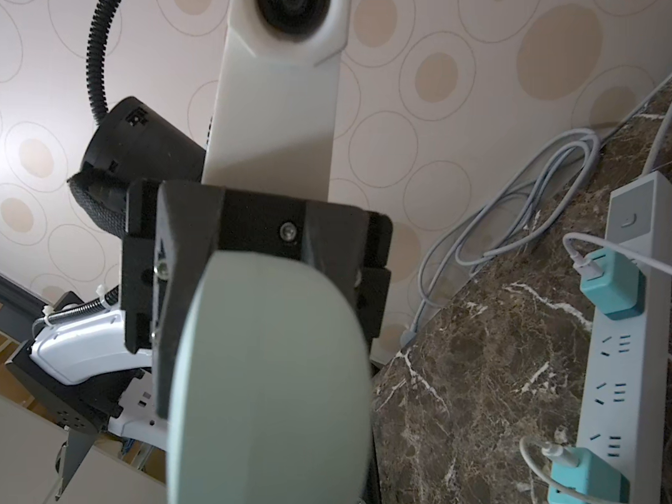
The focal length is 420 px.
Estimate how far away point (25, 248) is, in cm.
76.2
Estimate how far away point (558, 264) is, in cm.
49.8
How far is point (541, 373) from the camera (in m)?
0.439
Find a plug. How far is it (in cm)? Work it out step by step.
Pixel: (614, 291)
Edge pixels: (586, 257), (642, 311)
Size in the image = sqrt((642 - 586)**2 + (311 - 257)**2) = 78 px
Actual size ~ 6.4 cm
Depth = focal length * actual size / size in the image = 420 * 6.4 / 78 = 34.5 cm
